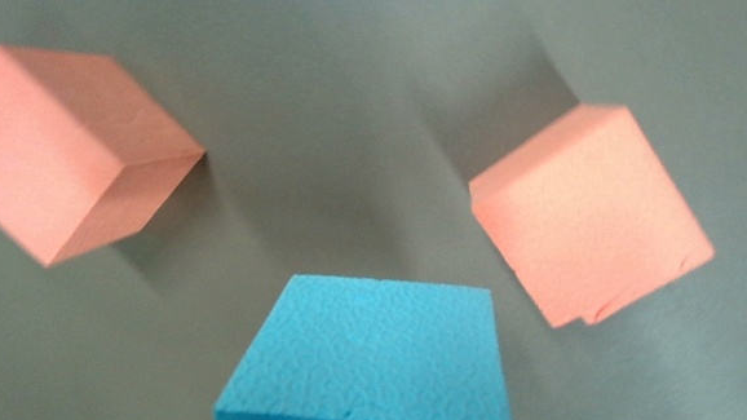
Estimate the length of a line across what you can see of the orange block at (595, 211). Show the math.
Real size ≈ 6.0 cm
Edges: (509, 265), (665, 169)
Size in the image = √((665 − 509)² + (265 − 169)²) = 183 px
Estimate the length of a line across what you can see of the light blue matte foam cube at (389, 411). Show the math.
Real size ≈ 5.8 cm
Edges: (215, 411), (508, 411)
Size in the image = 508 − 215 = 293 px
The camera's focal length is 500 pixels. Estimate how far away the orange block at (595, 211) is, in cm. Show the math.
Distance = focal length × real size / size in the image = 500 × 6.0 / 183 = 16.4 cm
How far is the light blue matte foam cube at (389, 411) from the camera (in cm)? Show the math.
Distance = focal length × real size / size in the image = 500 × 5.8 / 293 = 9.9 cm
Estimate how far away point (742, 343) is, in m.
0.238
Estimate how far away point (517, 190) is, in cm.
16.9
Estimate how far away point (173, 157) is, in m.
0.219
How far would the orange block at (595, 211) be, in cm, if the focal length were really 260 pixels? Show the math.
Distance = focal length × real size / size in the image = 260 × 6.0 / 183 = 8.5 cm
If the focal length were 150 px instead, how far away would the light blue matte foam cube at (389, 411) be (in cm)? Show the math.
Distance = focal length × real size / size in the image = 150 × 5.8 / 293 = 3.0 cm
